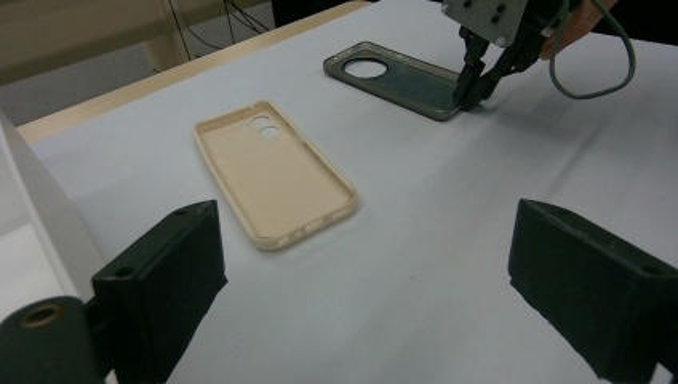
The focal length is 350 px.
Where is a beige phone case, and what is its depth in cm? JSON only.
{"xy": [272, 172], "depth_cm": 28.2}
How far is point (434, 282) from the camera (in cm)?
20.7
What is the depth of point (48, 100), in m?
1.857
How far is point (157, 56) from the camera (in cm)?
186.8
